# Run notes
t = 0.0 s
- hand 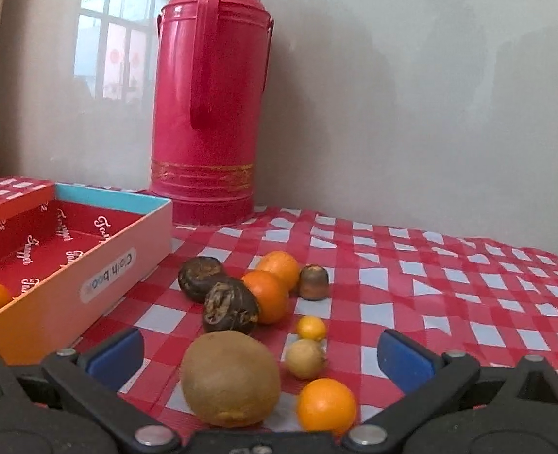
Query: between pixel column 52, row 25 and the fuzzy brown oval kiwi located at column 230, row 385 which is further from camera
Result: pixel column 52, row 25
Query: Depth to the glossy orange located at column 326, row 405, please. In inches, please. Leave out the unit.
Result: 6.4
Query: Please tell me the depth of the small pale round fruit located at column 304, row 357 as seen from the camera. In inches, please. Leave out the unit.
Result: 8.0
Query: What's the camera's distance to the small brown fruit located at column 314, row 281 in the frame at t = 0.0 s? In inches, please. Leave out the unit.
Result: 11.9
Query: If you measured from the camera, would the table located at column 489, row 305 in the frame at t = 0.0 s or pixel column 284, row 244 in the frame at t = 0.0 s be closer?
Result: table located at column 489, row 305 in the frame at t = 0.0 s
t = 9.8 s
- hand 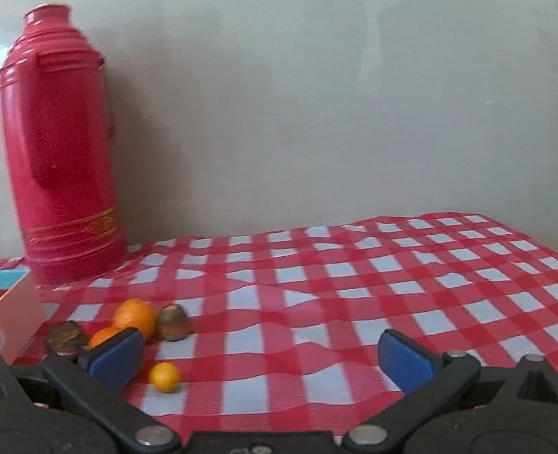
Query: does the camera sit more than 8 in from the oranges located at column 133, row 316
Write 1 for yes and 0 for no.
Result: 1
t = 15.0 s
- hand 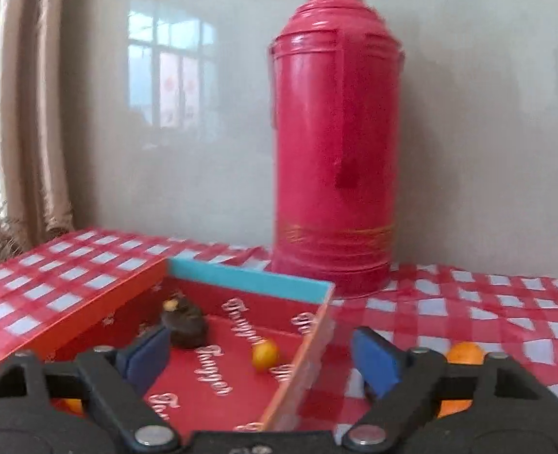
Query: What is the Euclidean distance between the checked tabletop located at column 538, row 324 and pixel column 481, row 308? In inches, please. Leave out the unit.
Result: 2.8
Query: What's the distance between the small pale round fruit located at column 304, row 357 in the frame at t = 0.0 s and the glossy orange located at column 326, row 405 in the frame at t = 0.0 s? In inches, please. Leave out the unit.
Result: 1.7
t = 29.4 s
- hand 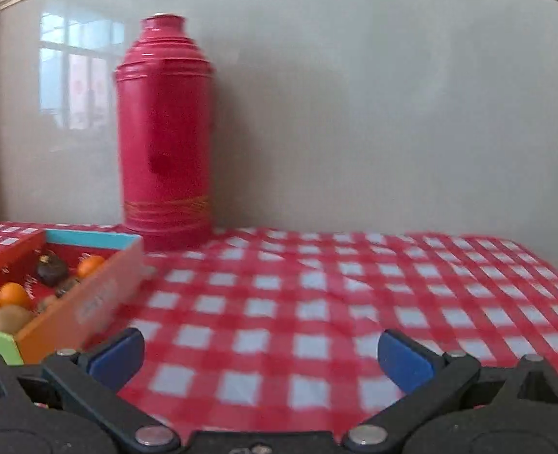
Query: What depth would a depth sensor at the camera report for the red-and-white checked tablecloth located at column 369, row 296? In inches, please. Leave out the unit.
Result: 15.5
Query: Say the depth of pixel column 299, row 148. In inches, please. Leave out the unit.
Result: 23.9
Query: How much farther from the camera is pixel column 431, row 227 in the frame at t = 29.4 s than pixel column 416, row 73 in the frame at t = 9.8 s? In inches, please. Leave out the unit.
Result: 4.6
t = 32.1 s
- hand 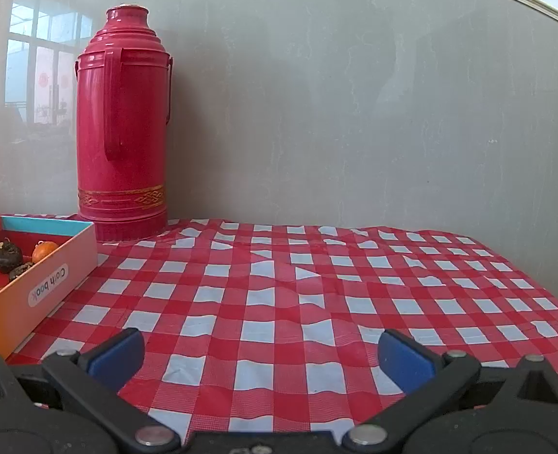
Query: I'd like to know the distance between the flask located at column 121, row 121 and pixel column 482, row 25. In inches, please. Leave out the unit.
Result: 26.5
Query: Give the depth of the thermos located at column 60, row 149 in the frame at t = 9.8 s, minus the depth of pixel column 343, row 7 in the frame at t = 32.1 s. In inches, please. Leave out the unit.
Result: -8.0
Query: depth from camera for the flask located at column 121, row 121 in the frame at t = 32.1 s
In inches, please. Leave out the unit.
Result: 17.3
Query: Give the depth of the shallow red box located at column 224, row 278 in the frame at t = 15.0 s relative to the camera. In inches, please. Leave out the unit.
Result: 12.8
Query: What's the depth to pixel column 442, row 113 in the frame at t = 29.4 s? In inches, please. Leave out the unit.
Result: 22.4
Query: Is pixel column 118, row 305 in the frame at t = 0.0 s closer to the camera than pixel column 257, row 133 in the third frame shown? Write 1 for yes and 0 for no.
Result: 1
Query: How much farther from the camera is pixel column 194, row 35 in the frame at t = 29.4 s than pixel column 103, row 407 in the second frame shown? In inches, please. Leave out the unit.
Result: 19.8
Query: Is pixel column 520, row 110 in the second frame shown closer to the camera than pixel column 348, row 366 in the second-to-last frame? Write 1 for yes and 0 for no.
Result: 0
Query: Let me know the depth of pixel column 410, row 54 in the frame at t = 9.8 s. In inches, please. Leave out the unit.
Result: 19.5
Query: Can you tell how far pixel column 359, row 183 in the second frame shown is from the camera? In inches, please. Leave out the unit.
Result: 21.4
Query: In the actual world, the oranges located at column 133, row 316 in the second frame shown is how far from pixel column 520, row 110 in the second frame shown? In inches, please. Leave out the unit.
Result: 27.0
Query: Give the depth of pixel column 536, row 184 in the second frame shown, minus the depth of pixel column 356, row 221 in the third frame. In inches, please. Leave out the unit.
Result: 8.4
